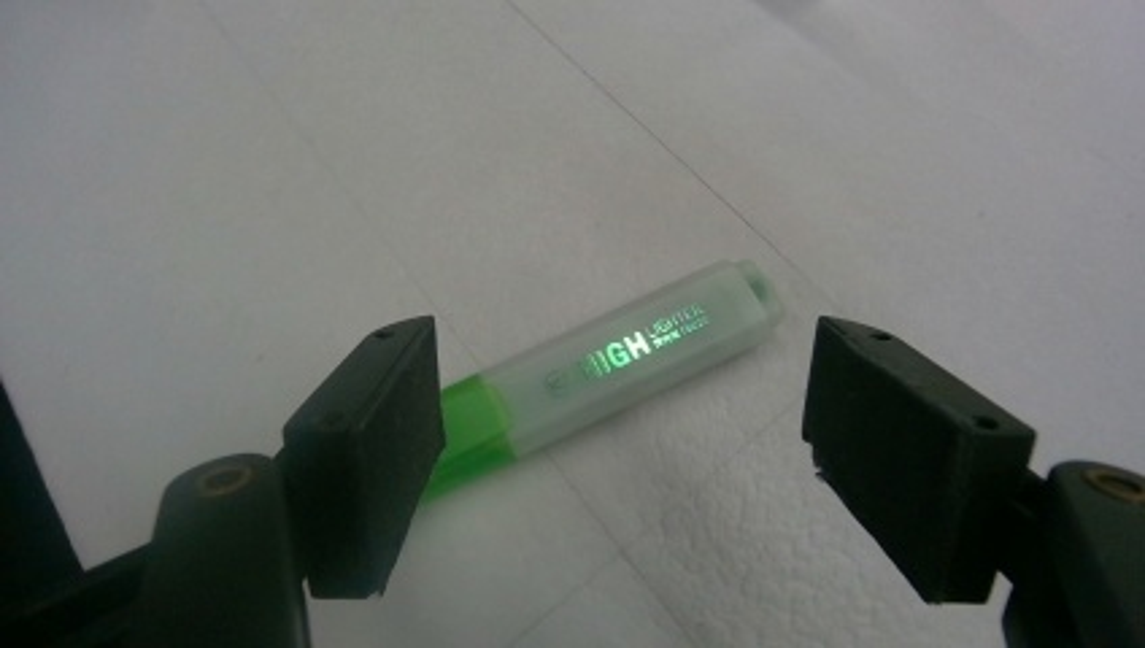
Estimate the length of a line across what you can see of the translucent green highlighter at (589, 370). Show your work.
Actual size ≈ 2.4 cm
Edge pixels: (571, 332), (610, 415)
Apparent size = √((610 - 571)² + (415 - 332)²) = 92 px
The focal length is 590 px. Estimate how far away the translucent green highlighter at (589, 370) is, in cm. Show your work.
Depth = focal length · actual size / apparent size = 590 · 2.4 / 92 = 15.4 cm
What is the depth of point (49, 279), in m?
0.18
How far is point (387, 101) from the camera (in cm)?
20.3
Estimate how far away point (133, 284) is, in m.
0.17
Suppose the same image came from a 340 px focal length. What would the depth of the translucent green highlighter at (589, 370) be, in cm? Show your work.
Depth = focal length · actual size / apparent size = 340 · 2.4 / 92 = 8.9 cm
